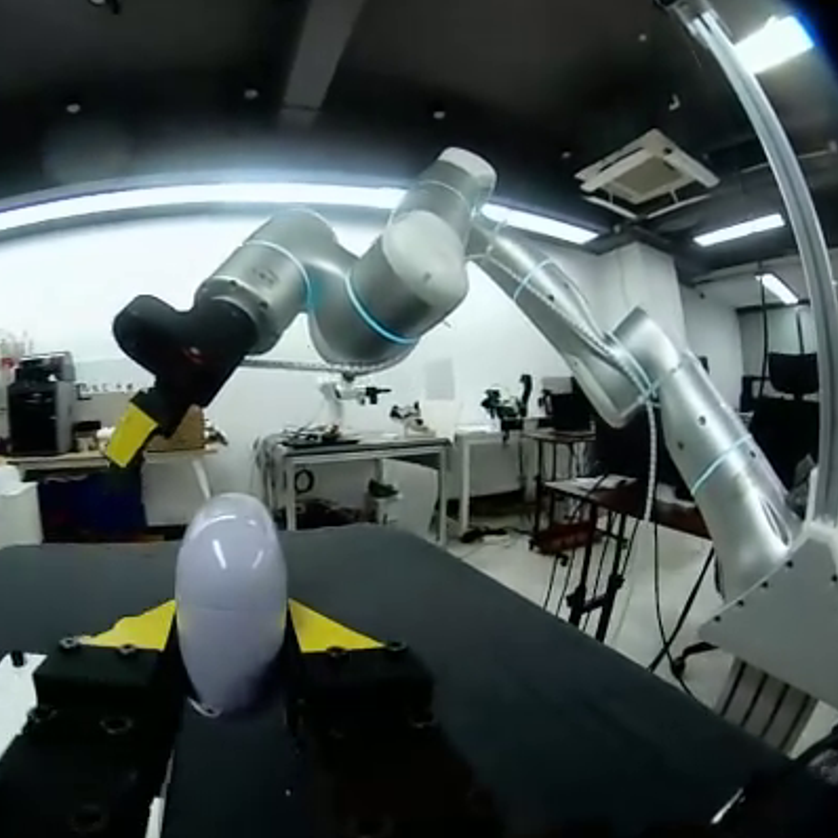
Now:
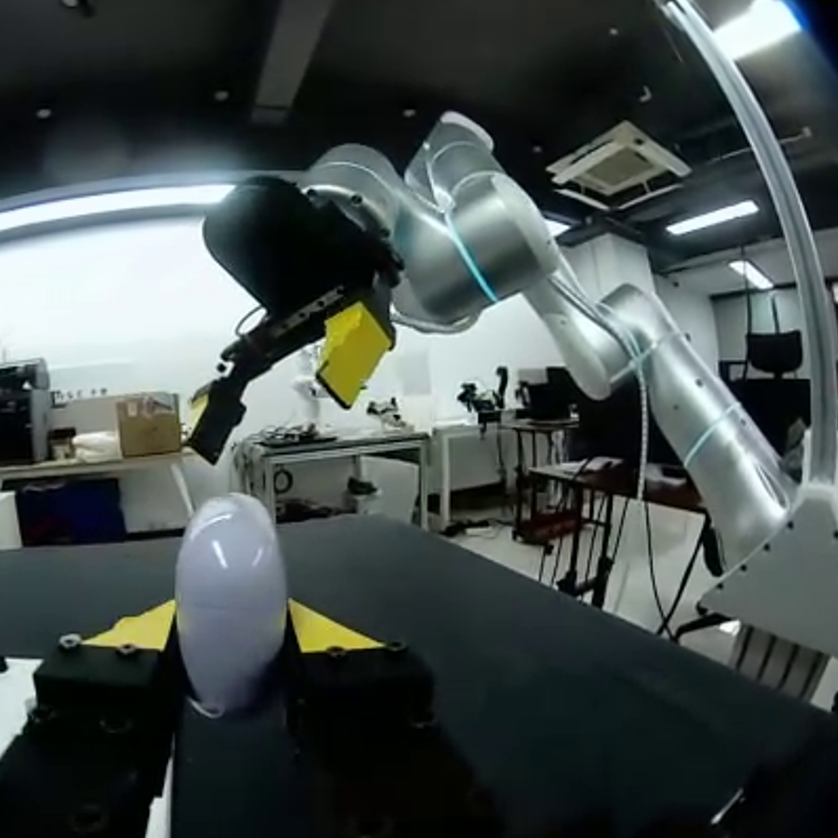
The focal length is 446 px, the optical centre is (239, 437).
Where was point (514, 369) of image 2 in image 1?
[538, 377]
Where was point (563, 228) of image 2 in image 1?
[590, 236]
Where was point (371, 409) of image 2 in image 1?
[394, 413]
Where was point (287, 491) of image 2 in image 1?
[308, 491]
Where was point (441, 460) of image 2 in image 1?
[461, 466]
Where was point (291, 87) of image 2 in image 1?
[321, 87]
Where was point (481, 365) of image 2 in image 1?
[505, 372]
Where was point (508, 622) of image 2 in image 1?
[500, 643]
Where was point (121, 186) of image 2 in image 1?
[150, 182]
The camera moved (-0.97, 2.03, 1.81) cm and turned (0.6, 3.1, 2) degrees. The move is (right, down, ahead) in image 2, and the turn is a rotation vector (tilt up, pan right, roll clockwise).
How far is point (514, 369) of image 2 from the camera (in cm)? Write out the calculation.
Same point in image 1: (538, 377)
Lens distortion: too large to triangulate
Depth: about 333.9 cm
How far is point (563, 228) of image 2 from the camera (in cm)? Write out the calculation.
Same point in image 1: (590, 236)
Lens distortion: too large to triangulate
Depth: about 315.2 cm
